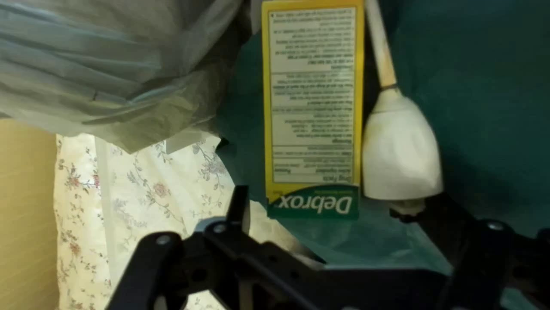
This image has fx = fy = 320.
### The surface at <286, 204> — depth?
It's 15.1 centimeters away.

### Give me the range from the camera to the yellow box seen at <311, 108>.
It's 14.1 centimeters away.

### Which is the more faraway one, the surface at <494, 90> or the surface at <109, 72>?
The surface at <109, 72>.

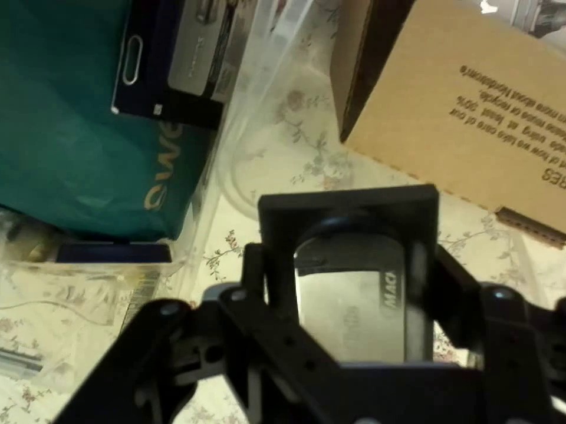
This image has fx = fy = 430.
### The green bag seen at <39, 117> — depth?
It's 26.6 centimeters away.

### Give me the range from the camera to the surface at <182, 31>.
It's 32.0 centimeters away.

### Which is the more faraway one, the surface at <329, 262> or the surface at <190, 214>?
The surface at <190, 214>.

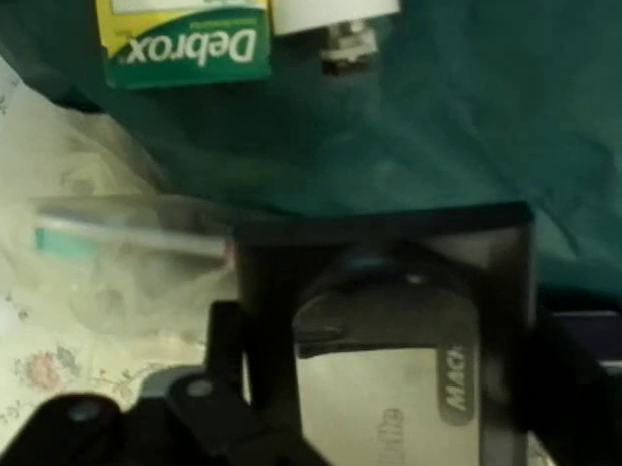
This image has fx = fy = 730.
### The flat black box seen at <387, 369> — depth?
It's 14.5 centimeters away.

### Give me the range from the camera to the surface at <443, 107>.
It's 21.9 centimeters away.

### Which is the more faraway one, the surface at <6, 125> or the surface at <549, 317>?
The surface at <6, 125>.

